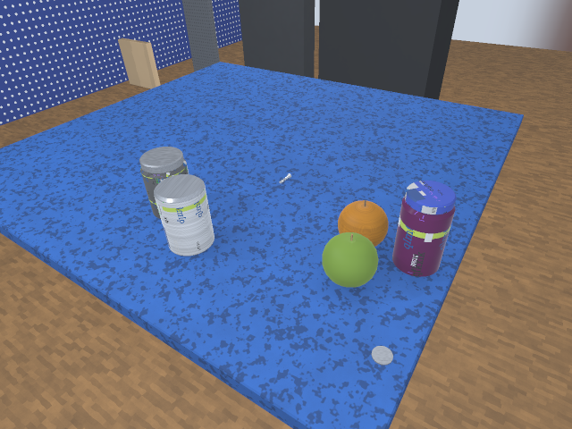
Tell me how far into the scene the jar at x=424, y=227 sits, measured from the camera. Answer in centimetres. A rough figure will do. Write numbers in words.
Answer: Fifty centimetres
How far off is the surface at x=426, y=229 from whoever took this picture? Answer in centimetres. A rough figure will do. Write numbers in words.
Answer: Fifty centimetres
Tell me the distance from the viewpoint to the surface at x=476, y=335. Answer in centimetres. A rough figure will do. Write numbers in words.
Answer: One hundred twenty-eight centimetres
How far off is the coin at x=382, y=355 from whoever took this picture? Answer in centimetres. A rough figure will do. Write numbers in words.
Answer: Forty-six centimetres
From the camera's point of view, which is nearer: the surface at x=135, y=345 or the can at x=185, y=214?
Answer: The can at x=185, y=214
